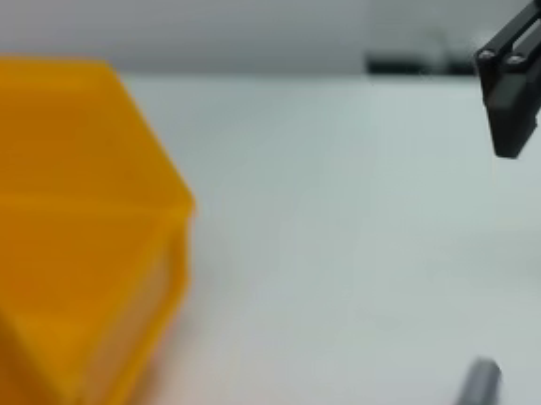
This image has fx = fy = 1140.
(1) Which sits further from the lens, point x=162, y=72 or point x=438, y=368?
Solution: It would be point x=162, y=72.
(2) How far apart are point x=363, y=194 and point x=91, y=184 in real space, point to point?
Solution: Close to 0.194 m.
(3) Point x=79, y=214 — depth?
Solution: Around 0.467 m.
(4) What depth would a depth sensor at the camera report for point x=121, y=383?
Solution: Maybe 0.411 m.
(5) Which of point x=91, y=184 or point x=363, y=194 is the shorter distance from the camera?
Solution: point x=91, y=184
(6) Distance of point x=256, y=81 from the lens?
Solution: I'd say 0.780 m.
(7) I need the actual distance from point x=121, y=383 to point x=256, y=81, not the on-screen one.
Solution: roughly 0.400 m
